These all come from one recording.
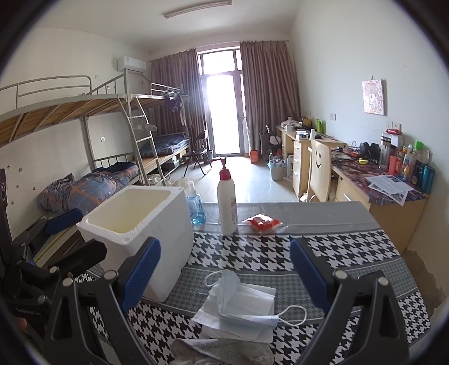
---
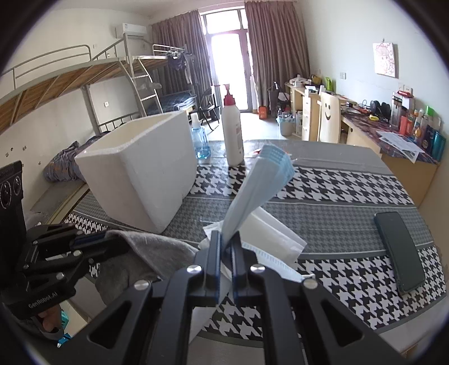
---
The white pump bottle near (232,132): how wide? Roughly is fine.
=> 4 cm
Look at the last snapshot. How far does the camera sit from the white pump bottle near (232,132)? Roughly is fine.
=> 37 cm
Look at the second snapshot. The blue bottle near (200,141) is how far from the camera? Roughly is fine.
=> 45 cm
